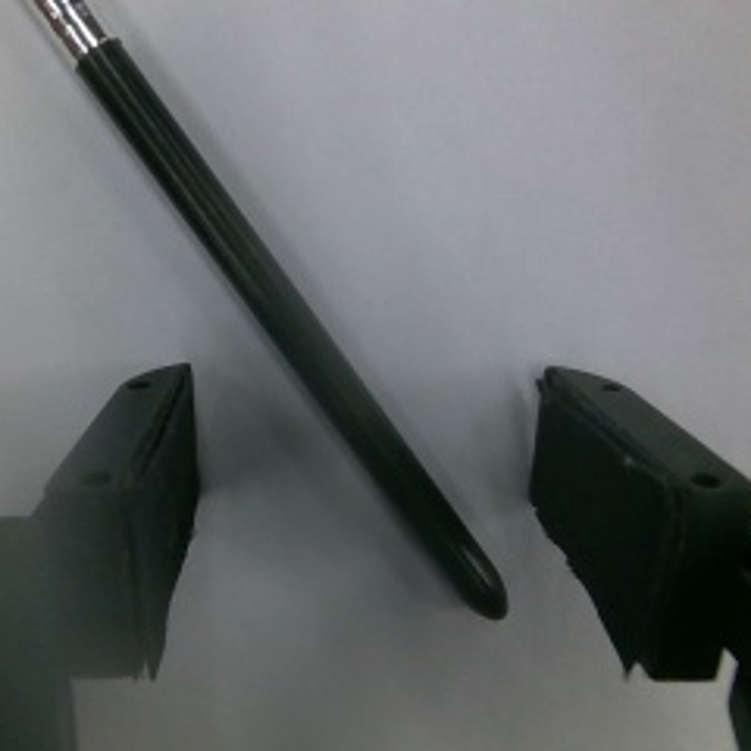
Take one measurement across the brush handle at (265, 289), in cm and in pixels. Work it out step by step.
True size: about 10.5 cm
Edge pixels: (91, 47), (499, 614)
Size in pixels = sqrt((499 - 91)^2 + (614 - 47)^2) = 699 px
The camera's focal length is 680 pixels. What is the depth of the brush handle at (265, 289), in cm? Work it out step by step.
Depth = focal length * true size / size in pixels = 680 * 10.5 / 699 = 10.2 cm
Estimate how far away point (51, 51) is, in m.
0.10
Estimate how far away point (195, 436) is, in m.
0.11
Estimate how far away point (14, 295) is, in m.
0.10
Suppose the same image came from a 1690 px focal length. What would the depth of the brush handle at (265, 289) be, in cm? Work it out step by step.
Depth = focal length * true size / size in pixels = 1690 * 10.5 / 699 = 25.4 cm
